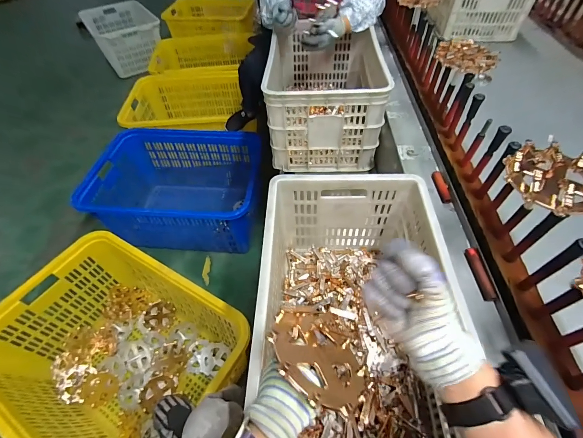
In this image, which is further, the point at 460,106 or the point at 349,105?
the point at 349,105

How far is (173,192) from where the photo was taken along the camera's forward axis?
1.717m

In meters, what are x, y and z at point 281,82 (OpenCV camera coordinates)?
(-0.038, -0.527, 1.138)

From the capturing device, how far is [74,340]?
1.251 meters

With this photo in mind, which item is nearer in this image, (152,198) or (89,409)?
(89,409)

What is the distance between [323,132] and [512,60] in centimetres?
73.2

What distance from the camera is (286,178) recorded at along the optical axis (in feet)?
1.939

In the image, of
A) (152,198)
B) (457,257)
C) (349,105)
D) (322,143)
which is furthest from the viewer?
(152,198)

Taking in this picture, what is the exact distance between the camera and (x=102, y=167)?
58.06 inches

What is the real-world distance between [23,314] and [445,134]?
150.8cm

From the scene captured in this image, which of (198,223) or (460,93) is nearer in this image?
(460,93)

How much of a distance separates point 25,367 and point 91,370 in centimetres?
21.7

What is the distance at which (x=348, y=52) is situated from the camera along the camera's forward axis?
110.1 cm

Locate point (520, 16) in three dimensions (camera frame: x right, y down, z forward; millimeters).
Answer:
(771, -680, 988)

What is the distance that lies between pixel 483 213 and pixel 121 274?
4.579 feet

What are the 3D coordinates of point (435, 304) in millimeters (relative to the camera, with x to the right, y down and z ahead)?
(144, 85, 293)

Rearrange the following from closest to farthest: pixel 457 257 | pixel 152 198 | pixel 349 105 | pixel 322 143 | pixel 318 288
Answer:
pixel 457 257
pixel 318 288
pixel 349 105
pixel 322 143
pixel 152 198

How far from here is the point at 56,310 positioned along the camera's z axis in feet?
3.829

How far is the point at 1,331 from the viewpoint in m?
1.035

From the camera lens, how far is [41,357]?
45.51 inches

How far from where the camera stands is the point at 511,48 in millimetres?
1018

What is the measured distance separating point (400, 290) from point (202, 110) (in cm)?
217.1

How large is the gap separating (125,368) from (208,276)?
1.639ft
